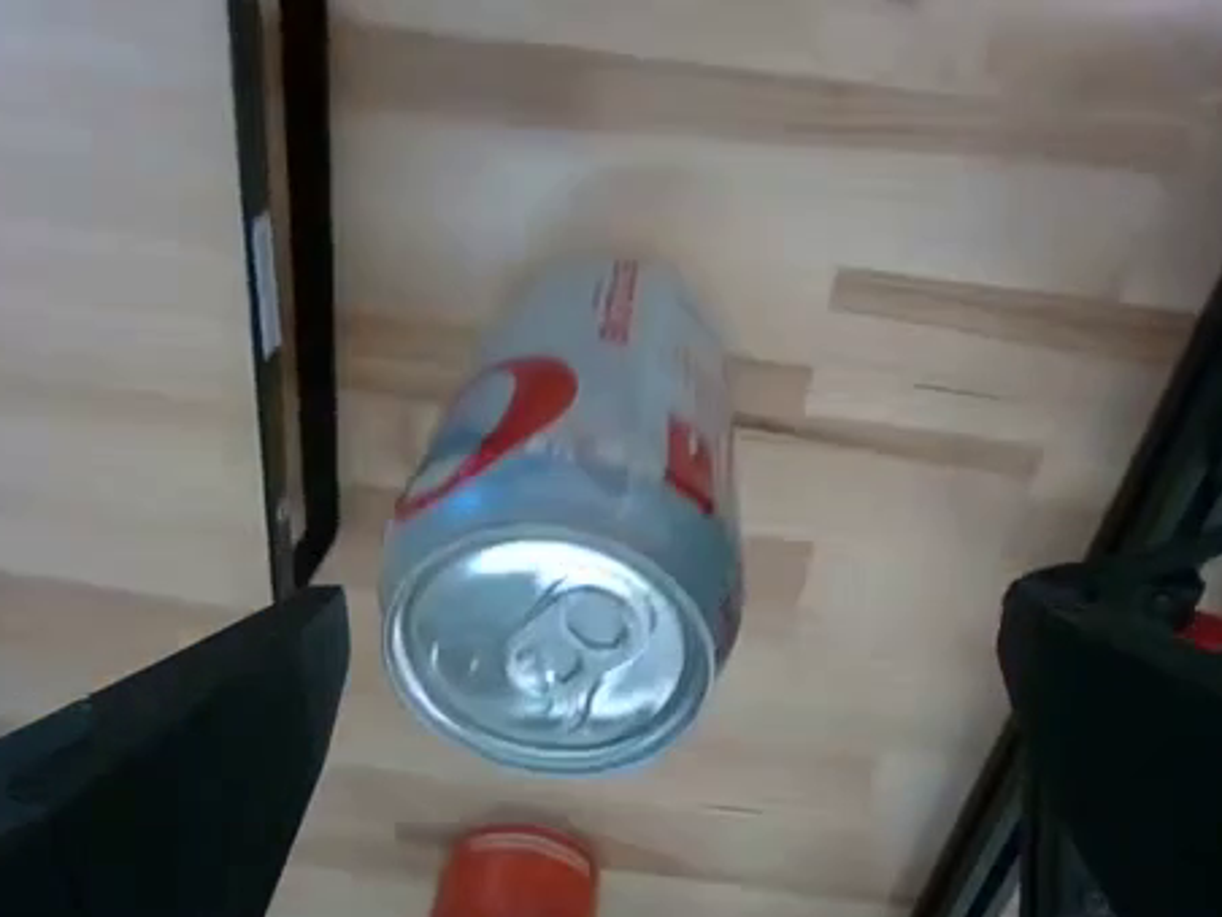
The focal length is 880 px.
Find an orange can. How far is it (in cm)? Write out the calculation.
Pixel: (517, 888)
Opposite edges: (436, 899), (596, 899)
Size in the image = 596 - 436 = 160 px
True size ~ 6.3 cm
Distance = focal length * true size / size in the image = 880 * 6.3 / 160 = 34.6 cm
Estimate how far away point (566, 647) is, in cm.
14.1
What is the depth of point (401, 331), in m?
0.25
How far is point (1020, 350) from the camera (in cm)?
24.1
